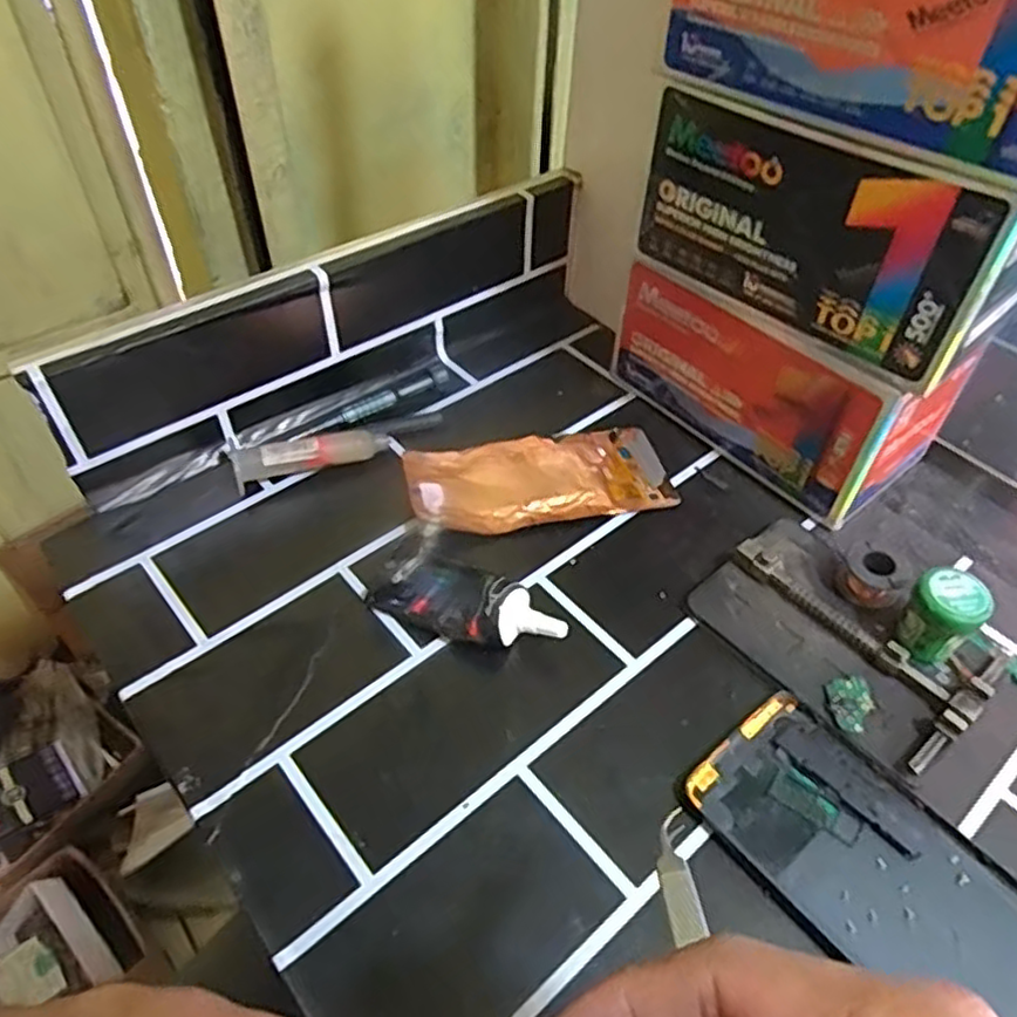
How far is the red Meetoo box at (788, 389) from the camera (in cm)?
45.1
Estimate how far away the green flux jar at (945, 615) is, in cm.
36.1
